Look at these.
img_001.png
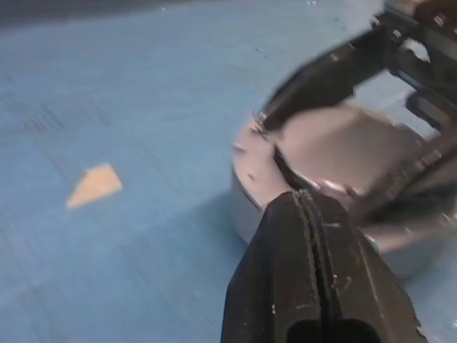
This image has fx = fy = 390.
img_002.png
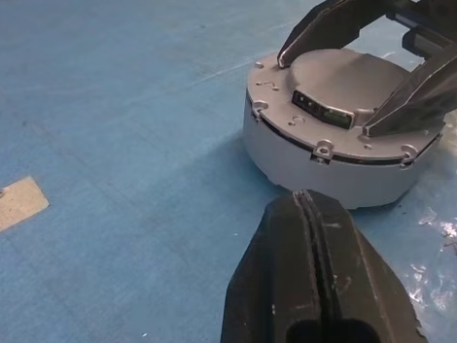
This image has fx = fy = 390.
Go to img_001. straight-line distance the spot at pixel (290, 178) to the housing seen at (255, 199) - 1.5 centimeters
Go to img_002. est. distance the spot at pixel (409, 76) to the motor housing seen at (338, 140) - 3.8 centimeters
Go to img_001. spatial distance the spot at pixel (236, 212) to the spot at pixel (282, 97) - 5.1 centimeters
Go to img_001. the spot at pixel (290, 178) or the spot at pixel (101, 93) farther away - the spot at pixel (101, 93)
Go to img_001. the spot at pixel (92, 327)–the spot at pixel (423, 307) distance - 12.6 centimeters
